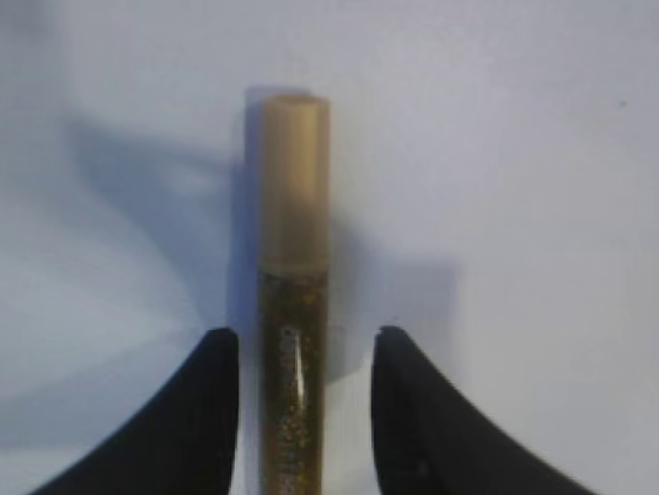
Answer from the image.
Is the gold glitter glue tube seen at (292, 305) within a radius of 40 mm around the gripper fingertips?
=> yes
